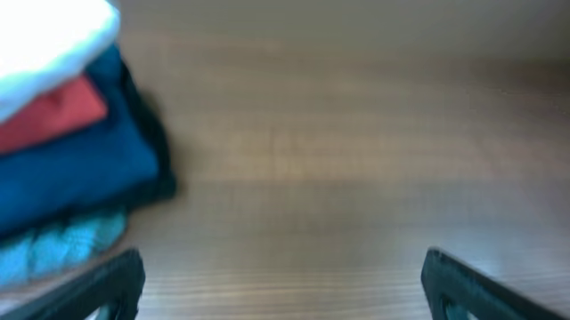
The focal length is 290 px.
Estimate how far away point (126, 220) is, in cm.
31.5
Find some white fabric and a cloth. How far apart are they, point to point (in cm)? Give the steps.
White fabric: pixel (58, 32), depth: about 23.6 cm
Cloth: pixel (66, 109), depth: about 23.7 cm
Gap across the image: about 6.4 cm
Depth gap = 23.7 - 23.6 = 0.1 cm
Distance = sqrt(gap across the image^2 + depth gap^2) = sqrt(6.4^2 + 0.1^2) = 6.4 cm
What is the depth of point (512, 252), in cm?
36.4
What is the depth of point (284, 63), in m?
0.570
